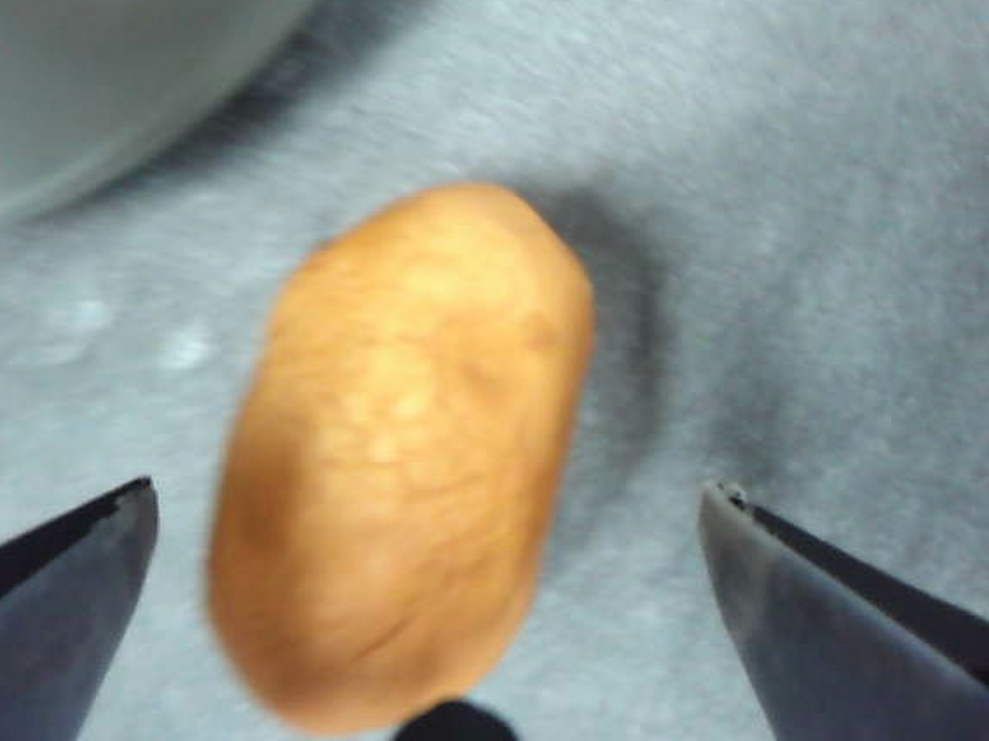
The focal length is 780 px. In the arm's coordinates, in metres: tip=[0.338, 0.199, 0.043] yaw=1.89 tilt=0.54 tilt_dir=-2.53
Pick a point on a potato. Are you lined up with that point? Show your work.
Potato: pixel (405, 445)
Going straight down, the gripper lands at: (444, 499)
Error right in the picture ≈ -0.003 m
Error up in the picture ≈ 0.008 m
Picture right, in the arm's axes = (cos(yaw), sin(yaw)) = (cos(1.89), sin(1.89)) = (-0.314, 0.949)
Picture up, in the arm's axes = (-sin(yaw), cos(yaw)) = (-0.949, -0.314)
Move = error right · picture right + error up · picture up = -0.003 · (-0.314, 0.949) + 0.008 · (-0.949, -0.314) = (-0.007, -0.005) m
New position = tip + move = (0.338, 0.199) + (-0.007, -0.005) = (0.331, 0.194) m
Distance to move = √((-0.007)² + (-0.005)²) = 0.009 m
Lined up (within 0.02 m)? 0.009 < 0.02, so yes
